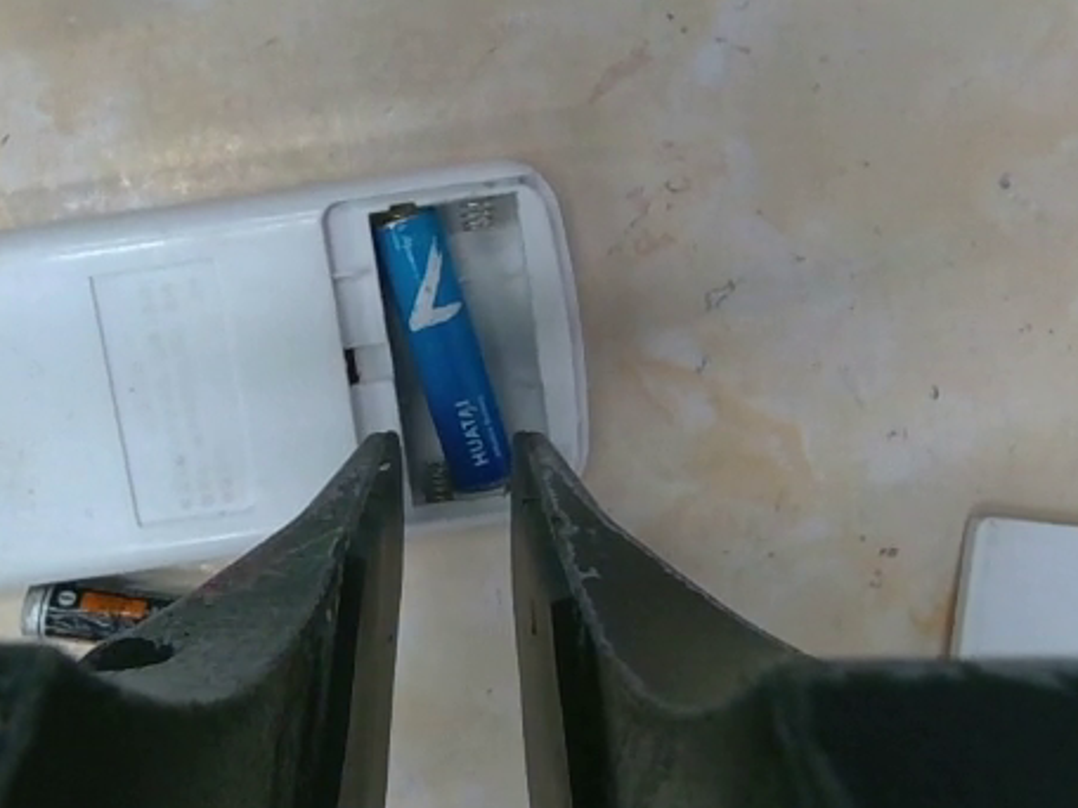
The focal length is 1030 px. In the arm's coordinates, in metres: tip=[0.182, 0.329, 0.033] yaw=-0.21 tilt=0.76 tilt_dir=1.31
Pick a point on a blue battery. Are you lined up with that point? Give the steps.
Blue battery: at (424, 291)
Going straight down, the gripper lands at: (456, 449)
Gap right in the picture ≈ -0.005 m
Gap up in the picture ≈ 0.024 m
Picture right, in the arm's axes = (cos(yaw), sin(yaw)) = (cos(-0.21), sin(-0.21)) = (0.978, -0.208)
Picture up, in the arm's axes = (-sin(yaw), cos(yaw)) = (0.208, 0.978)
Move = gap right · picture right + gap up · picture up = -0.005 · (0.978, -0.208) + 0.024 · (0.208, 0.978) = (0.000, 0.025) m
Goal = tip + move = (0.182, 0.329) + (0.000, 0.025) = (0.182, 0.354) m
Length of the move = √(0.000² + 0.025²) = 0.025 m
Lined up (within 0.02 m)? 0.025 ≥ 0.02, so no
